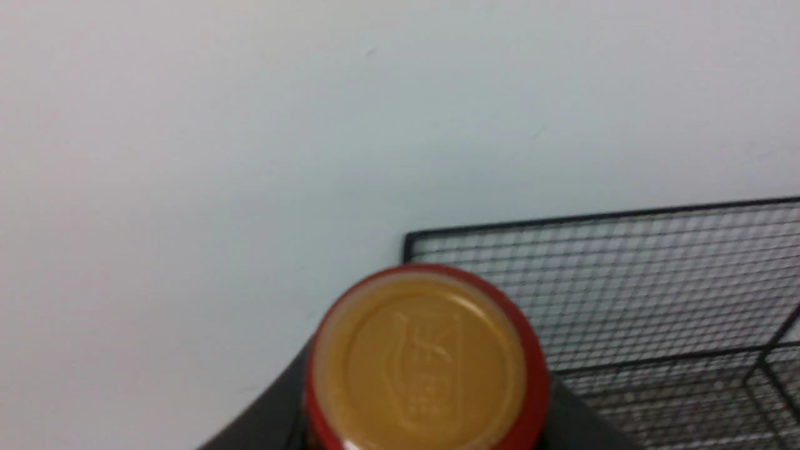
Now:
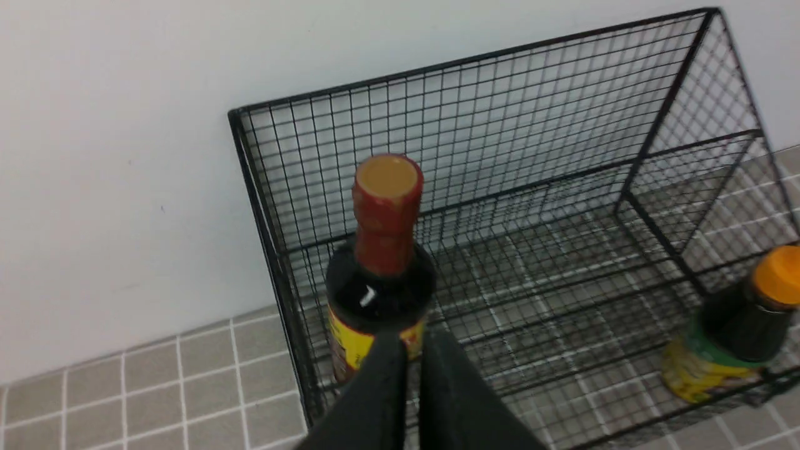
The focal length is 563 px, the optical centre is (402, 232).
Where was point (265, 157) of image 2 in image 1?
hidden
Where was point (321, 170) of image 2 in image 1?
hidden
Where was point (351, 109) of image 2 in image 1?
[513, 246]
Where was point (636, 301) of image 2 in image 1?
out of view
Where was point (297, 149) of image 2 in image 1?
hidden
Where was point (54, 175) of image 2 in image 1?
[240, 269]
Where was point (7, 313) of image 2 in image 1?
[149, 384]
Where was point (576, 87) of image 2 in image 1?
[731, 255]
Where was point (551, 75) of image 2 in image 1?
[708, 241]
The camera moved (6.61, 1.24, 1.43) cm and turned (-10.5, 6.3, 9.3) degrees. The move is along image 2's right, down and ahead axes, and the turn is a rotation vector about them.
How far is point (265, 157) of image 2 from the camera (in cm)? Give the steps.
Same point in image 1: hidden, so can't triangulate
Depth by eye ≈ 40.5 cm
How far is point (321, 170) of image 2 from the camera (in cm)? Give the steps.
Same point in image 1: hidden, so can't triangulate
Depth by eye ≈ 43.1 cm
